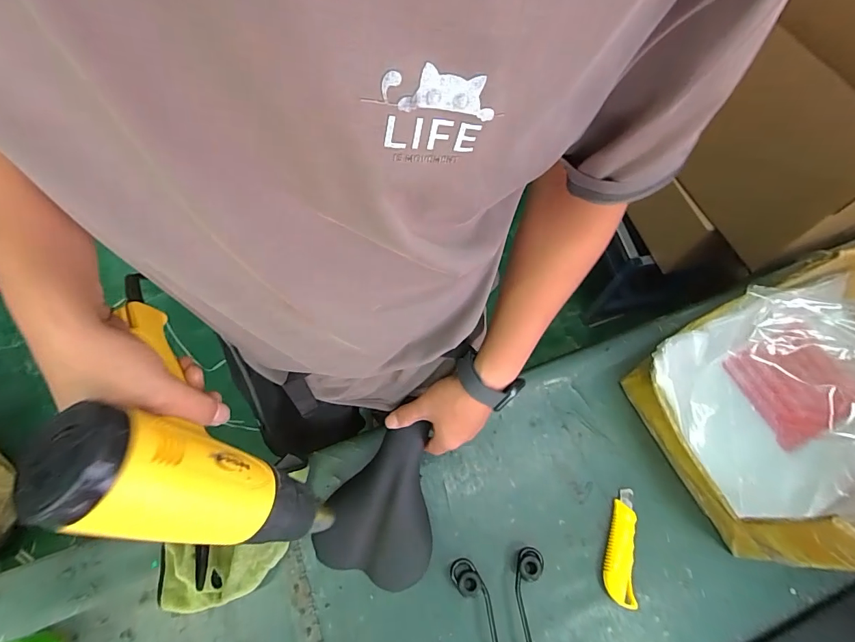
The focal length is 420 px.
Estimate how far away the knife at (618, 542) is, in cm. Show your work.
Edges: (620, 489), (622, 607)
True size across the line of sight: about 17.0 cm
Size in the image = sqrt((622 - 620)^2 + (607 - 489)^2) = 118 px
Distance = focal length * true size / size in the image = 420 * 17.0 / 118 = 60.5 cm
